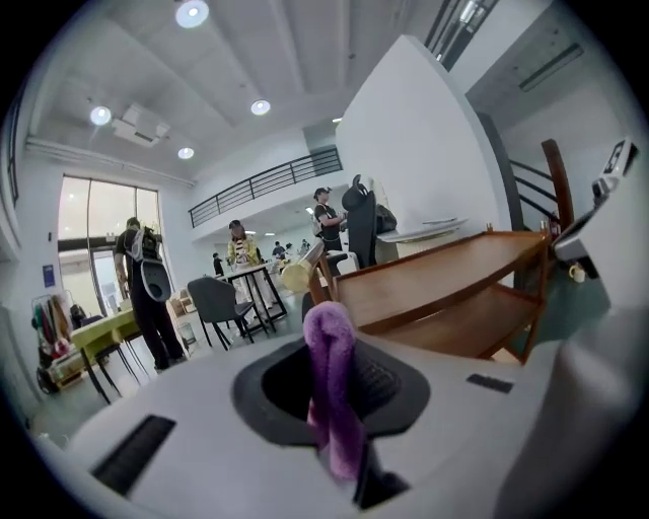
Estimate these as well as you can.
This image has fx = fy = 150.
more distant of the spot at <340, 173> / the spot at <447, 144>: The spot at <340, 173>.
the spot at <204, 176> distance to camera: 4.32 m.
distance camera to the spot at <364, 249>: 0.89 m.
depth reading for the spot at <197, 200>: 4.46 m.
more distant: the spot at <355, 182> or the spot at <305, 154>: The spot at <305, 154>.
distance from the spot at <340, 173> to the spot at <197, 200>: 5.22 m.
